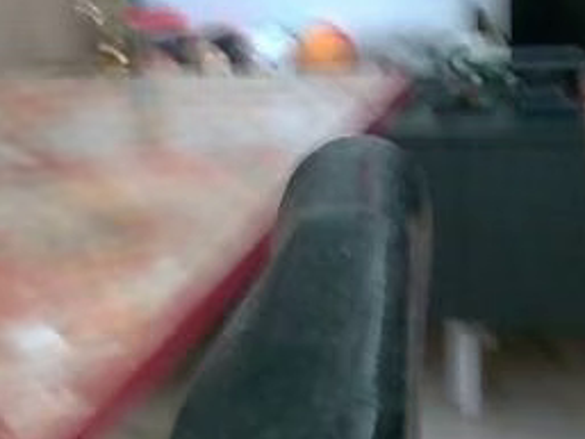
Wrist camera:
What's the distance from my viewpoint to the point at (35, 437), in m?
0.402 m
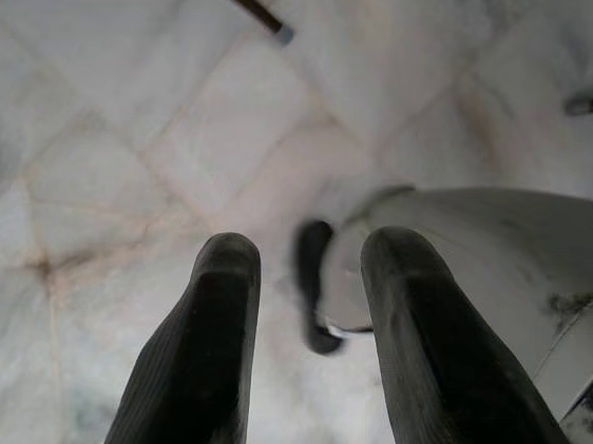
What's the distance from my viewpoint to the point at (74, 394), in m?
0.618 m
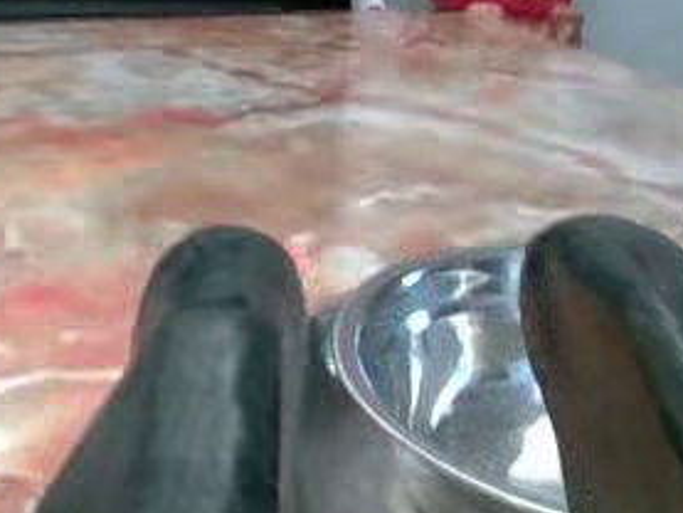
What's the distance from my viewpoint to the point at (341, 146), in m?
0.606 m
